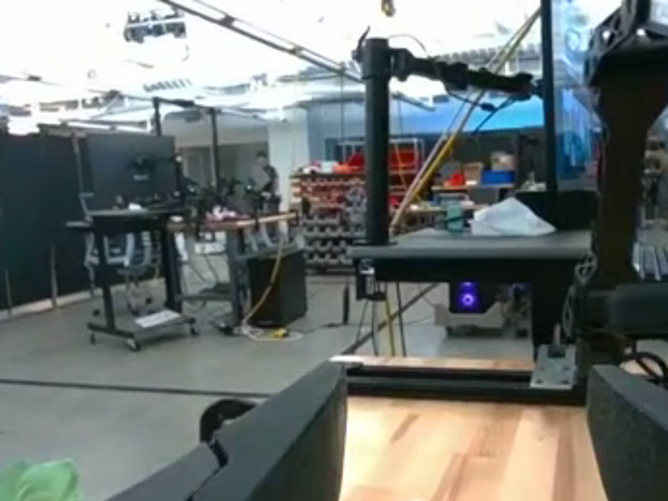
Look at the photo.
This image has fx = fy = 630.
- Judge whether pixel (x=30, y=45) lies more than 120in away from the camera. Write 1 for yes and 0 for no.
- 1
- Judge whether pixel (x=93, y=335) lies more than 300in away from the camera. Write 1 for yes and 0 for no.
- 0
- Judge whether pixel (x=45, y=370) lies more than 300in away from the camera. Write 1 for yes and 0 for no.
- 0
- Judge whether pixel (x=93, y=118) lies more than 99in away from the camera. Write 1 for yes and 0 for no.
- 1
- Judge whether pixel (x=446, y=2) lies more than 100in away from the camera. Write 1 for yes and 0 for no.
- 1
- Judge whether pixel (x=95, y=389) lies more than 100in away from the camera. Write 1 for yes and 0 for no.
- 1
